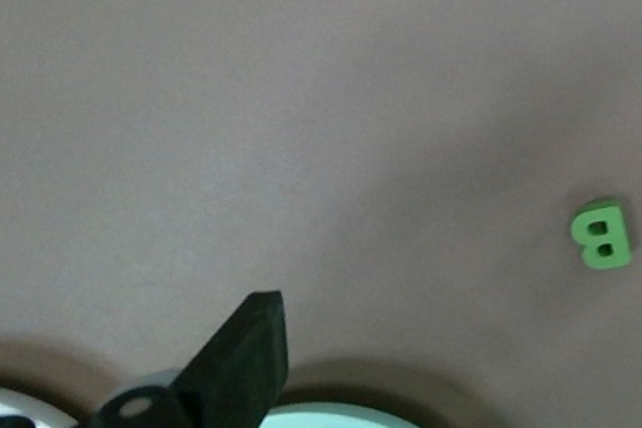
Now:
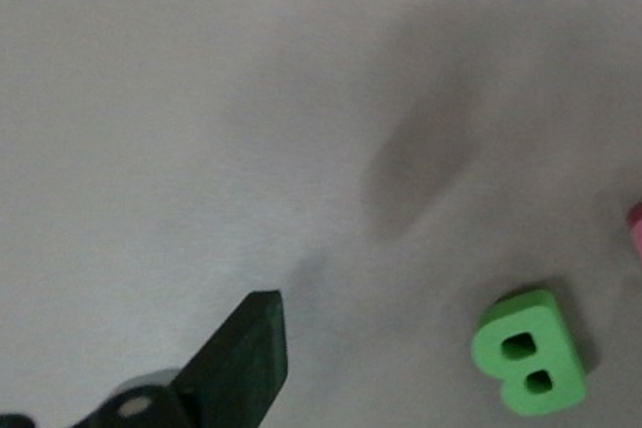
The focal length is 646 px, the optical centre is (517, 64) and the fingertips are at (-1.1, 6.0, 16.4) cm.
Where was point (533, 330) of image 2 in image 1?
[607, 220]
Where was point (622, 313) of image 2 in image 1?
out of view
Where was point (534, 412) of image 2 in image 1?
[599, 267]
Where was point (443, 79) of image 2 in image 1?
[582, 74]
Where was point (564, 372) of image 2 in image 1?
[620, 246]
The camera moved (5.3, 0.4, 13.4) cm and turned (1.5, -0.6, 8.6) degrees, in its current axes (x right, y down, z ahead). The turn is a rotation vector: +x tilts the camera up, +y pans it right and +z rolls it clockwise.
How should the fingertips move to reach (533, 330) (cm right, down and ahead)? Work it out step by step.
Same point in image 1: (607, 220)
Lens distortion: small
Corrected for the turn = (607, 220) rotated by (-1.5, 0.6, -8.6) degrees = (638, 222)
Disparity in y = 222 − 330 = -108 px
Pixels from centre = 222 − 64 = 158 px
Depth = (focal length × move down − pixels from centre × move ahead) ÷ disparity = (646 × 0.4 − 158 × 13.4) ÷ (-108) = (258.4 − 2117.2) ÷ (-108) = -1858.8 ÷ (-108) = 17.2 cm
Right of the camera = (x − centre x) × depth ÷ focal length = (533 − 517) × 17.2 ÷ 646 = 0.4 cm
Down from the camera = (y − centre y) × depth ÷ focal length = (330 − 64) × 17.2 ÷ 646 = 7.1 cm
From the fingertips = (right, down, depth) − fingertips = (0.4, 7.1, 17.2) − (-1.1, 6.0, 16.4) = (1.5, 1.1, 0.8) cm
Is that point where the fingertips would close? maybe
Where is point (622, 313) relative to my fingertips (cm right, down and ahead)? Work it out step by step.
Same point in image 1: out of view, so can't triangulate
Depth by eye ≈ 17.6 cm
Right of the camera = (x − centre x) × depth ÷ focal length = (622 − 517) × 17.6 ÷ 646 = 2.9 cm
Down from the camera = (y − centre y) × depth ÷ focal length = (313 − 64) × 17.6 ÷ 646 = 6.8 cm
From the fingertips = (right, down, depth) − fingertips = (2.9, 6.8, 17.6) − (-1.1, 6.0, 16.4) = (4.0, 0.8, 1.2) cm
Is that point where the fingertips would close? maybe
